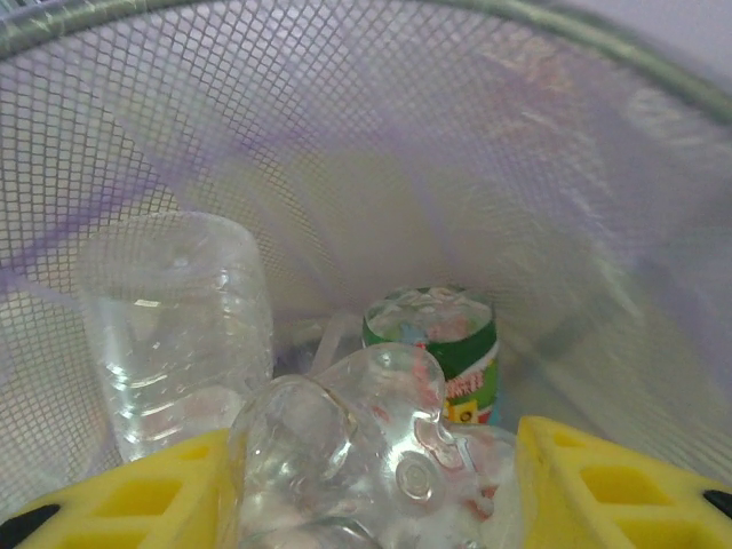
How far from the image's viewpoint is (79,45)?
0.119 metres

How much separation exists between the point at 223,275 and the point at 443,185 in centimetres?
8.5

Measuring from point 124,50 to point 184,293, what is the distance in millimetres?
77

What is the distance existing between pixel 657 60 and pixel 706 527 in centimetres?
9.3

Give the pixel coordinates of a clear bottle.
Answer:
(366, 458)

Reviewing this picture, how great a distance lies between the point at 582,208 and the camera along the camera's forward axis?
12.7 centimetres

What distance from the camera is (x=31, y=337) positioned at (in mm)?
161

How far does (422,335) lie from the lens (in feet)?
0.602

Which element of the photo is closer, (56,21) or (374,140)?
(56,21)

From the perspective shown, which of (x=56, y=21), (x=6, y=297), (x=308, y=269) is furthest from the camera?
(x=308, y=269)

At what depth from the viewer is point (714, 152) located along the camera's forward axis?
0.313ft

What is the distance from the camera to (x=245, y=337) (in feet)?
0.530

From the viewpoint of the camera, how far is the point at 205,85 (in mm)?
135

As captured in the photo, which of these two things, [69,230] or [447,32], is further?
[69,230]

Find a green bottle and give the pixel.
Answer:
(435, 344)

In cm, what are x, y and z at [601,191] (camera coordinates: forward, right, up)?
(11.9, 6.2, 2.3)

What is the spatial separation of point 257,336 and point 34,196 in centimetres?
8.5

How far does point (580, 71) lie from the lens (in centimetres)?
10.4

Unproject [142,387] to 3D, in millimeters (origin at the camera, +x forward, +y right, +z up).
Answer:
(149, -76, -38)
